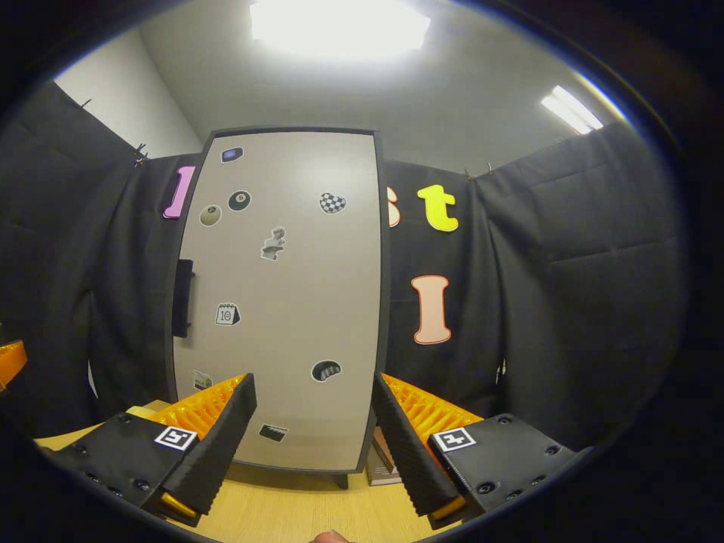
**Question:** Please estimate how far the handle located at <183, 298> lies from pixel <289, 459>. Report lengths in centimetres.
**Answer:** I get 39.1 cm.

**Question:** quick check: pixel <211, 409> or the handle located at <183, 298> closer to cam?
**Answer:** Should be pixel <211, 409>.

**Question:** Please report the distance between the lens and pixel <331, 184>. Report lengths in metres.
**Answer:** 0.400 m or so.

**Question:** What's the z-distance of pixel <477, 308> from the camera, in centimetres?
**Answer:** Roughly 89.3 cm.

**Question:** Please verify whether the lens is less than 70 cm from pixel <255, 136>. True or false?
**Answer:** True

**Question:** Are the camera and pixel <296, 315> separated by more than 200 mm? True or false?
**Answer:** True

